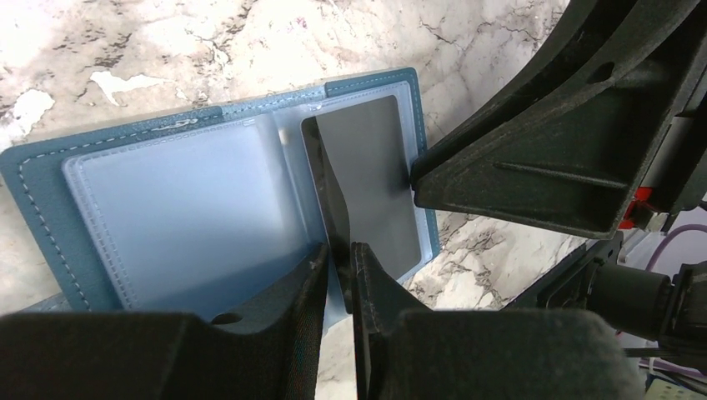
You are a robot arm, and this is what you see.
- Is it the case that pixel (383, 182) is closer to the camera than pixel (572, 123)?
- No.
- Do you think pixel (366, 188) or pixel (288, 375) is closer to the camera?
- Pixel (288, 375).
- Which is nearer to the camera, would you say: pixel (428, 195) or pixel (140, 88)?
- Pixel (140, 88).
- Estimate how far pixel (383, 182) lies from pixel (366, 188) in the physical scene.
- ~0.4 in.
